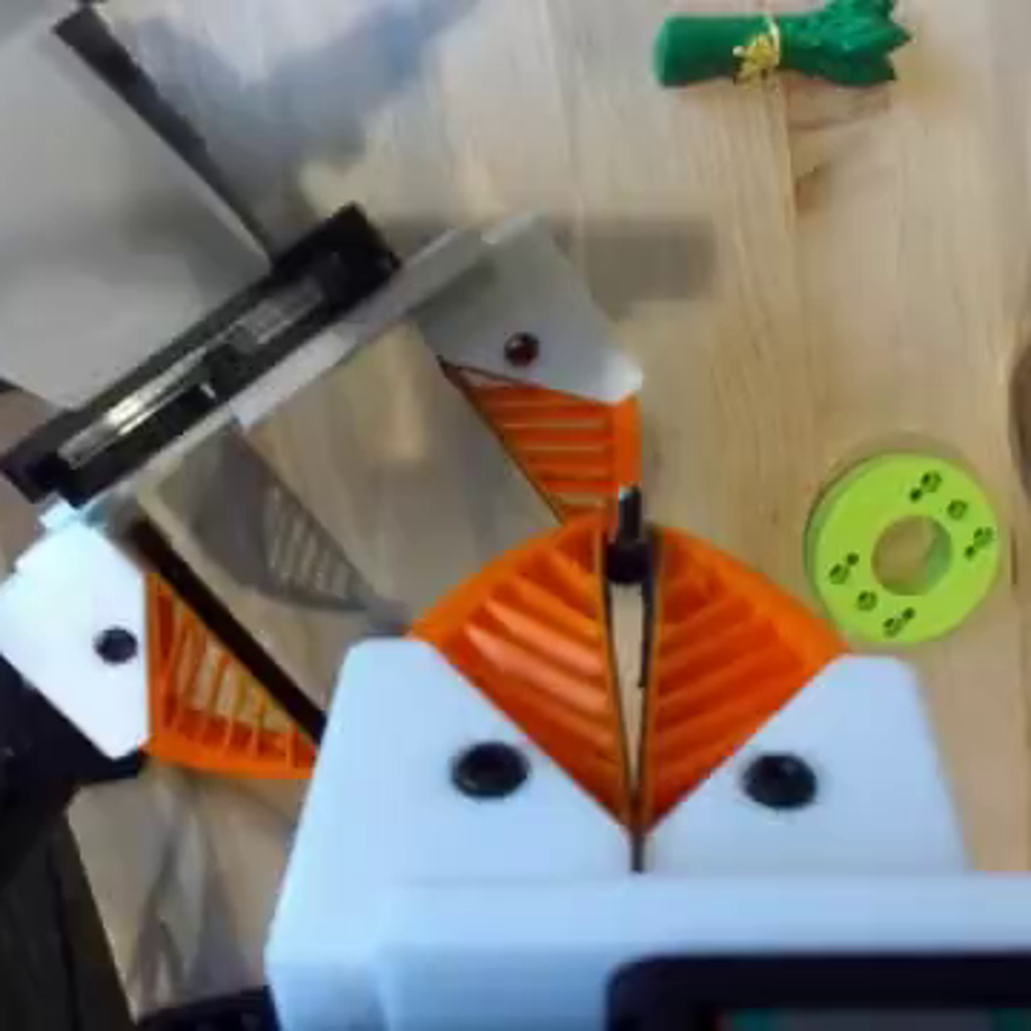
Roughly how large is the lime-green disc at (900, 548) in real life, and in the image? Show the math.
Physical size: about 8.7 cm
Opposite edges: (817, 595), (987, 501)
Size in the image = sqrt((987 - 817)^2 + (595 - 501)^2) = 194 px
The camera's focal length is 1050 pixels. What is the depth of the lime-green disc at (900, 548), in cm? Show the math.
Distance = focal length * physical size / size in the image = 1050 * 8.7 / 194 = 47.1 cm
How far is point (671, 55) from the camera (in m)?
0.40
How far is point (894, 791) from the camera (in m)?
0.15
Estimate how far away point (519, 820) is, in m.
0.14
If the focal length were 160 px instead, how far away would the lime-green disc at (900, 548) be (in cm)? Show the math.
Distance = focal length * physical size / size in the image = 160 * 8.7 / 194 = 7.2 cm
